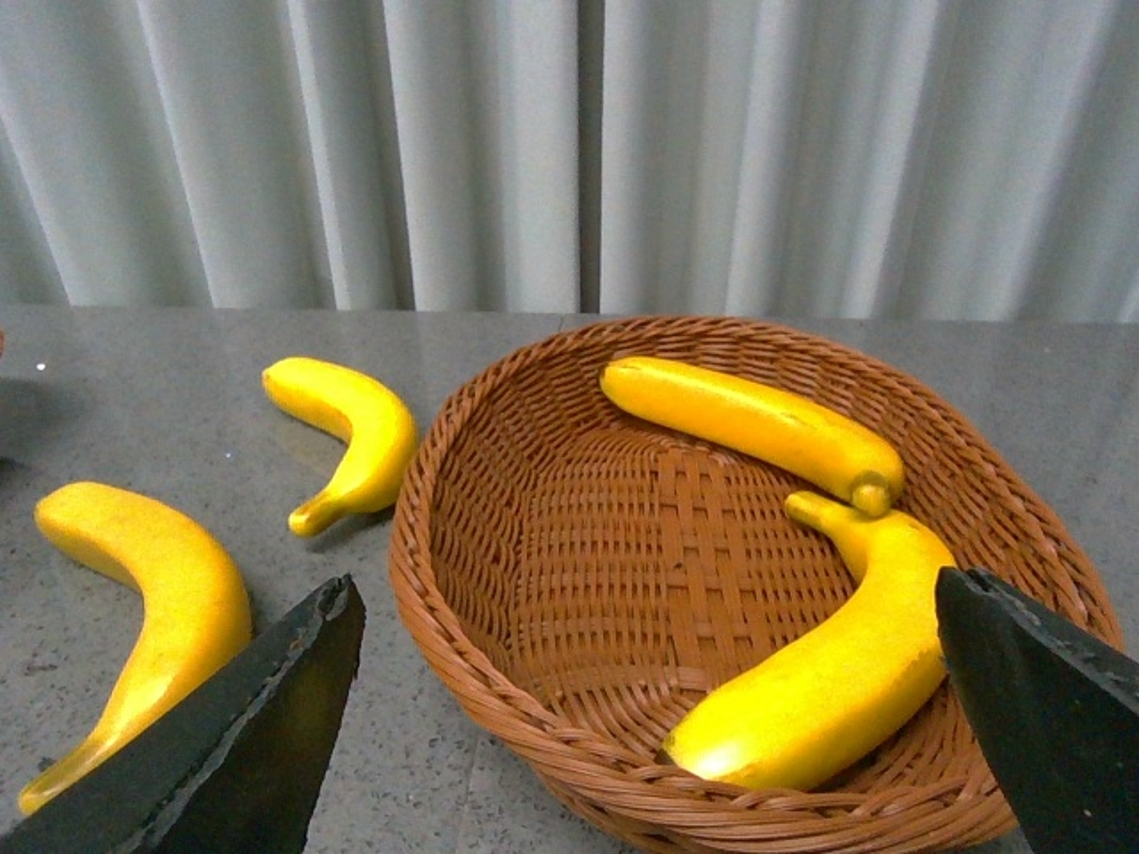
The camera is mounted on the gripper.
Width of the yellow banana seen at (757, 418) please. Give it in millimeters.
38
What's the depth to the yellow banana seen at (757, 418) in millimeters?
378
What's the physical length of the yellow banana seen at (757, 418) in millimeters?
172
